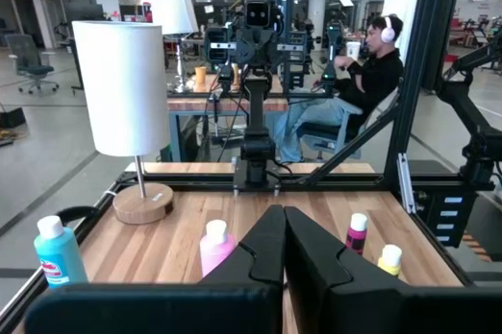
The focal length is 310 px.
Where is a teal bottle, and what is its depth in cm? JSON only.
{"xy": [56, 245], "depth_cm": 42.8}
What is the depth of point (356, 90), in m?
2.018
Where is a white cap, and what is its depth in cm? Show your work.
Location: (215, 226)
Endpoints: (216, 220), (216, 244)
Size in pixels = 244 - 220 = 24 px
True size: about 3.2 cm
Depth = focal length * true size / size in pixels = 310 * 3.2 / 24 = 41.3 cm
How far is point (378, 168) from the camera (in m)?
1.065
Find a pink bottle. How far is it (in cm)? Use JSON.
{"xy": [218, 244], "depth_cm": 41.9}
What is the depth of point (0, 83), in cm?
520.5
